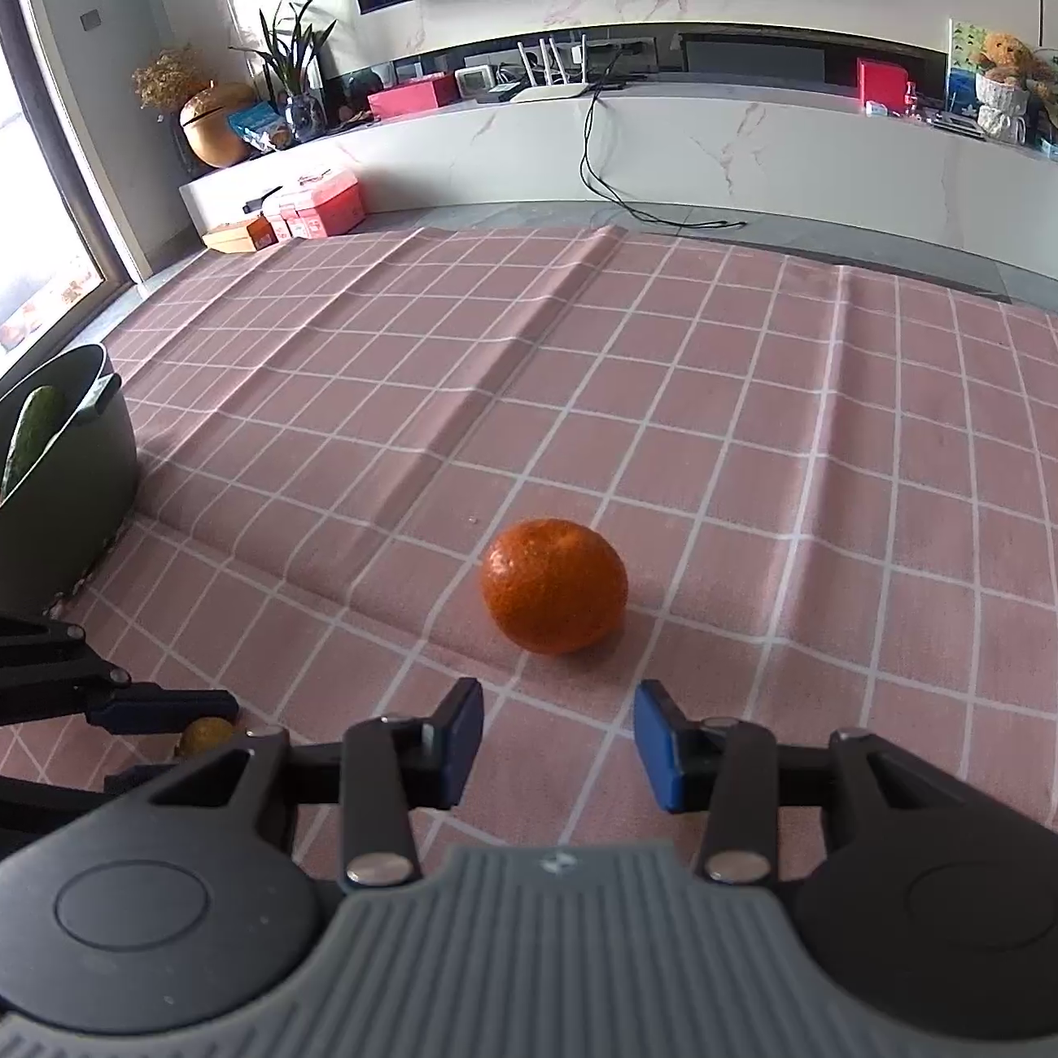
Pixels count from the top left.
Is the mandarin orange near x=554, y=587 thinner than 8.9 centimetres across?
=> yes
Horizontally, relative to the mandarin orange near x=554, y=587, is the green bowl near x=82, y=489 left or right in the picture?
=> left
